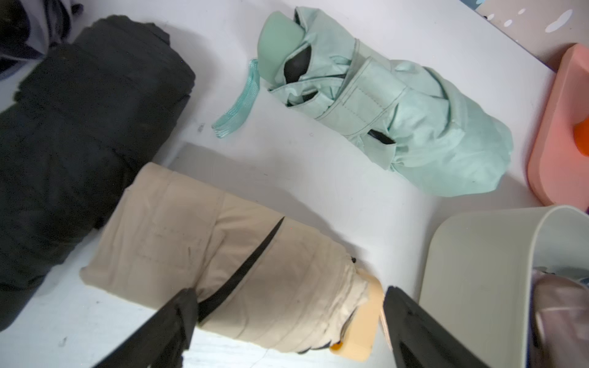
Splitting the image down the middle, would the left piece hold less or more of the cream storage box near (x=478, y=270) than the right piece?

less

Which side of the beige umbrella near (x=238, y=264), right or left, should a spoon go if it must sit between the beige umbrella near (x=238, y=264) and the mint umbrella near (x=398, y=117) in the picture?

right

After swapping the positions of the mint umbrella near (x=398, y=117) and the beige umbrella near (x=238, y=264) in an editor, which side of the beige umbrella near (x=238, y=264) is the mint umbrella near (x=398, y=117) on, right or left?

left

